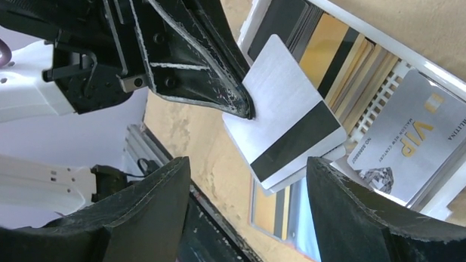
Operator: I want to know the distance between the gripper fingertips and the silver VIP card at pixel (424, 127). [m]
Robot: 0.13 m.
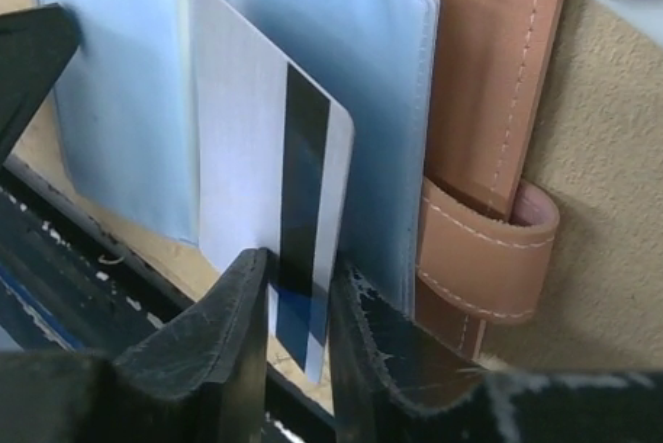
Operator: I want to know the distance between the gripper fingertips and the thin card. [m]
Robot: 0.04 m.
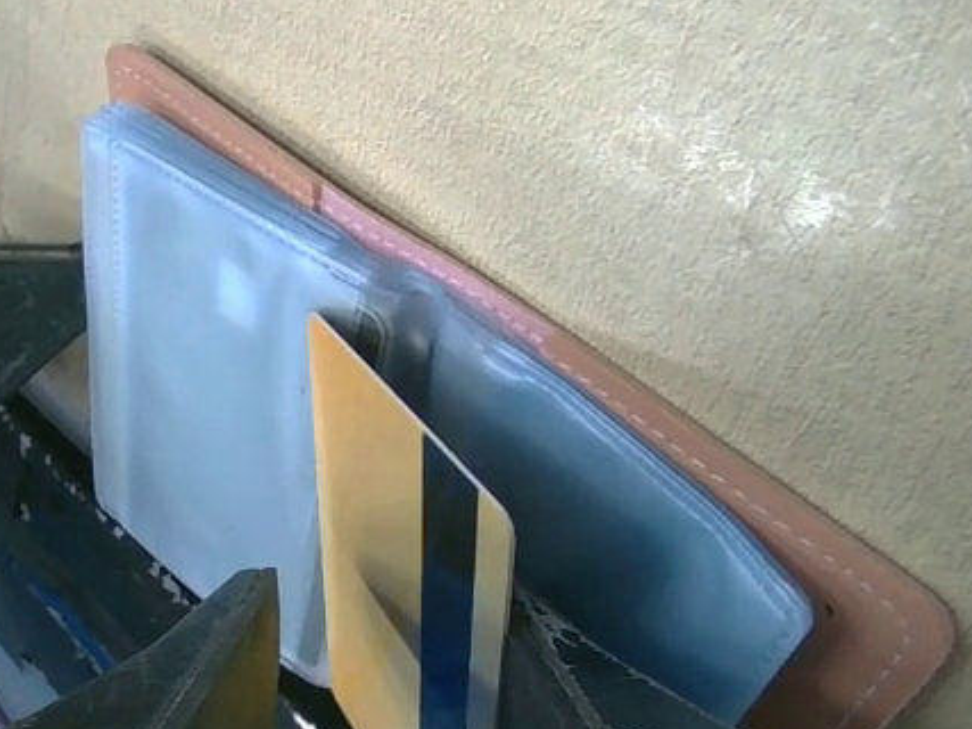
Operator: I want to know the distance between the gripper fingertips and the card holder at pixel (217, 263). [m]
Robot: 0.06 m.
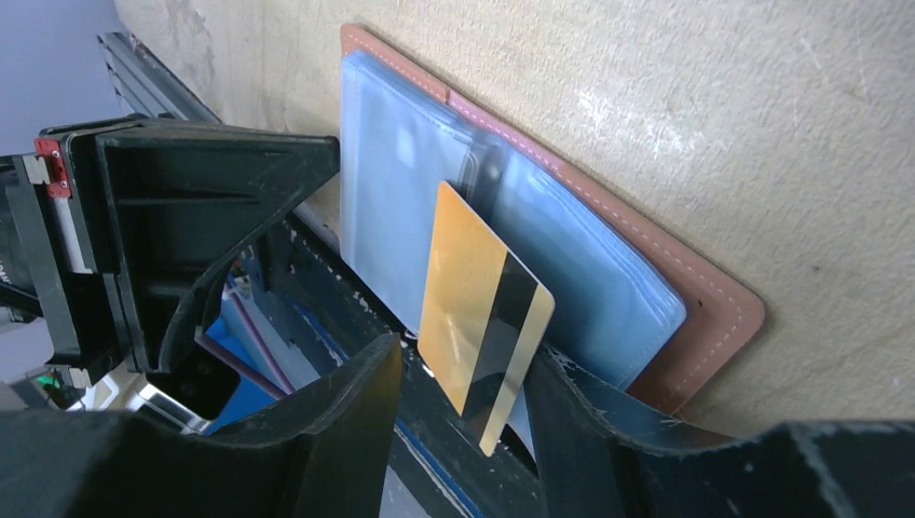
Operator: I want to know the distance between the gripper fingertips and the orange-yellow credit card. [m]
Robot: 0.02 m.
